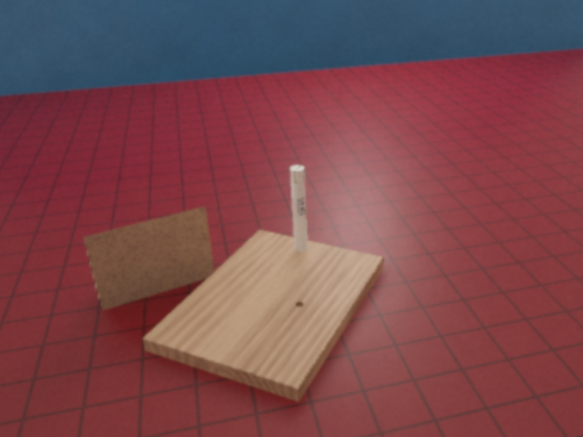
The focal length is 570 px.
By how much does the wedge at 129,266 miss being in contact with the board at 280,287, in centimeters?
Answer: about 0.6 centimetres
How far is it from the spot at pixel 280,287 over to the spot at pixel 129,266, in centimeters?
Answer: about 10.4 centimetres
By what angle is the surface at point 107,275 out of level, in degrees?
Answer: about 90°
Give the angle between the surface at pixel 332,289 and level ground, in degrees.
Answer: about 0°
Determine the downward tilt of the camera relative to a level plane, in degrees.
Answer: about 29°
